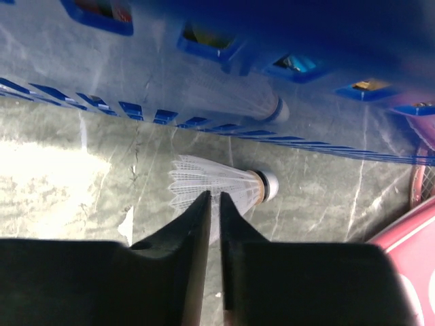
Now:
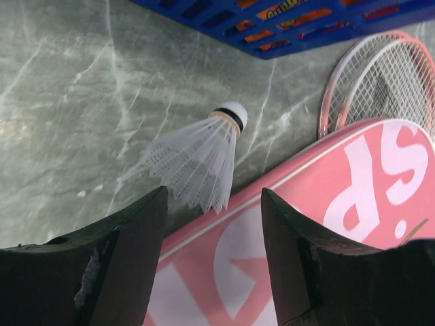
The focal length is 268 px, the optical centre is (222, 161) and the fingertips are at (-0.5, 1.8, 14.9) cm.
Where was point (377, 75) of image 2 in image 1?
out of view
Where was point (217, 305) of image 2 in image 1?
out of view
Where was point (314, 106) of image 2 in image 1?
[404, 186]
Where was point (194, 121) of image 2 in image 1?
[299, 222]
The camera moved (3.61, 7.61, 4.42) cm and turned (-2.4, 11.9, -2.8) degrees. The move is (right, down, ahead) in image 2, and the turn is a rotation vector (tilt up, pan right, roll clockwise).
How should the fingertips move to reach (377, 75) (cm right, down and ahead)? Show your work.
Match in image 1: out of view, so can't triangulate
Estimated depth ≈ 29.6 cm
Right of the camera ≈ 17.3 cm
Down from the camera ≈ -9.6 cm
Offset = (right, down, depth) − fingertips = (17.3, -9.6, 29.6) − (-0.5, 1.8, 14.9) = (17.8, -11.4, 14.7) cm
Would closing now pinch that exact spot? no
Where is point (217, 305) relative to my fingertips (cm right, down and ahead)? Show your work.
Match in image 1: out of view, so can't triangulate
Estimated depth ≈ 17.9 cm
Right of the camera = (x − centre x) × depth ÷ focal length = (217 − 222) × 17.9 ÷ 268 = -0.3 cm
Down from the camera = (y − centre y) × depth ÷ focal length = (305 − 161) × 17.9 ÷ 268 = 9.6 cm
Offset = (right, down, depth) − fingertips = (-0.3, 9.6, 17.9) − (-0.5, 1.8, 14.9) = (0.2, 7.8, 3.0) cm
Would closing now pinch that exact spot? no
